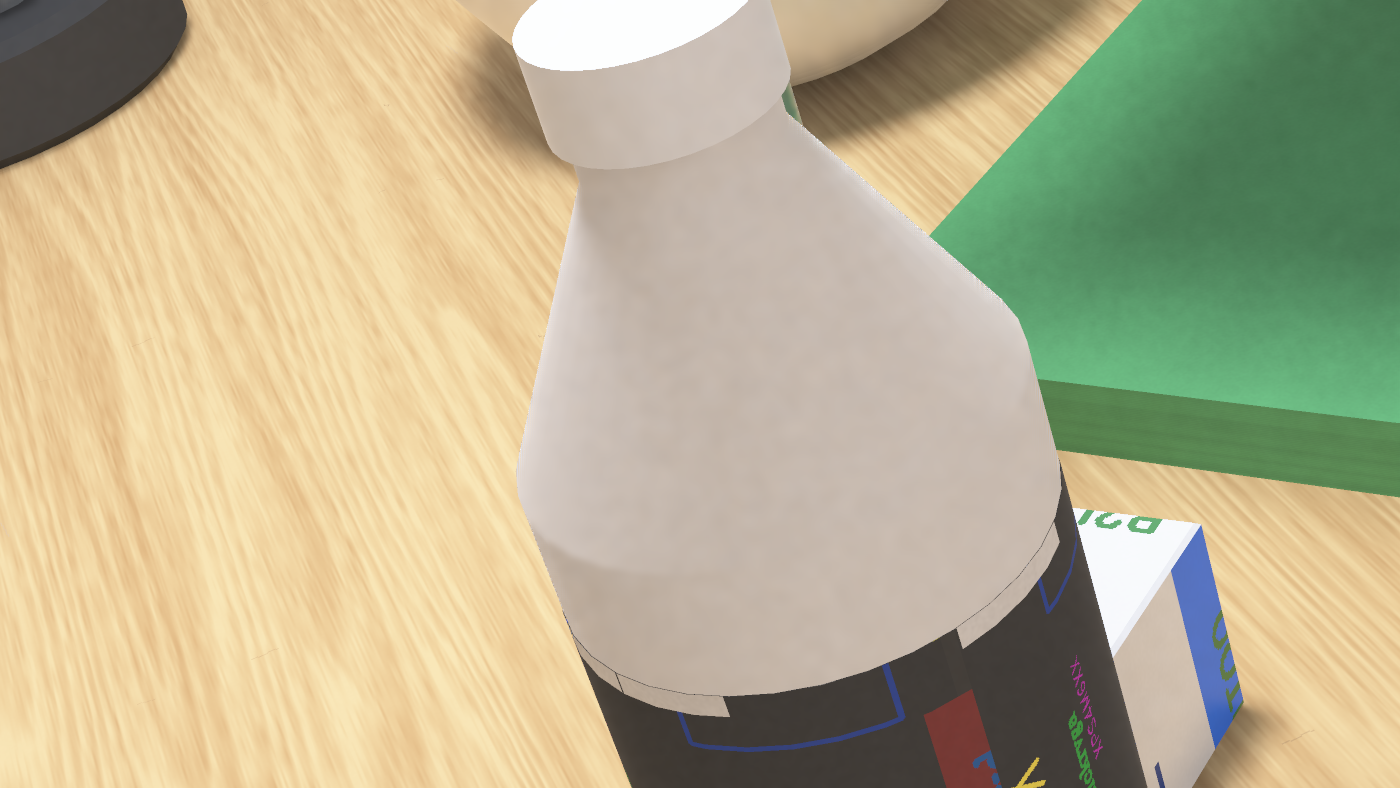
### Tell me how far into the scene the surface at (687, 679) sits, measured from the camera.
About 13.9 inches.

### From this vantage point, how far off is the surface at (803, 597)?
About 13.5 inches.

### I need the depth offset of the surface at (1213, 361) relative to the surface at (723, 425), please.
About 8.5 inches.

